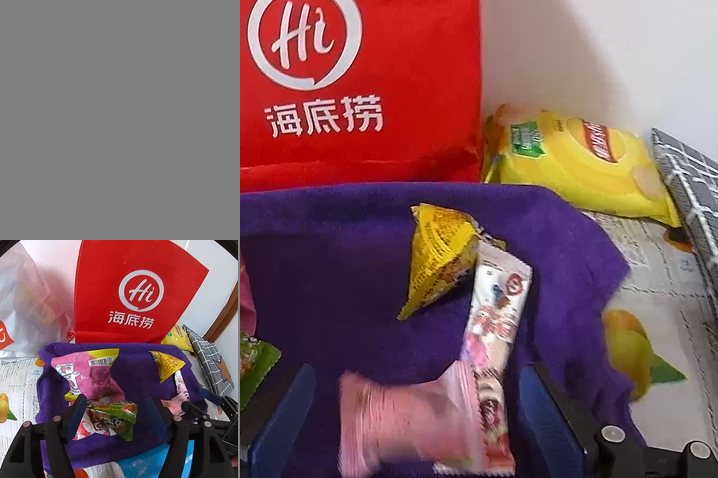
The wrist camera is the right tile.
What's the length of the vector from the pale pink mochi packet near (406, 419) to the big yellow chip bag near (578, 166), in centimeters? 22.4 centimeters
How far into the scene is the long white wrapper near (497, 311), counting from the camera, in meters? 0.171 meters
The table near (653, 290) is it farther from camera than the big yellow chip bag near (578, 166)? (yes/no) no
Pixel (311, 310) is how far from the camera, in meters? 0.188 meters
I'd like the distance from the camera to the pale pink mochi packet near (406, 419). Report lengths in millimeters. 128 millimeters
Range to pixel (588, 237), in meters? 0.218 meters
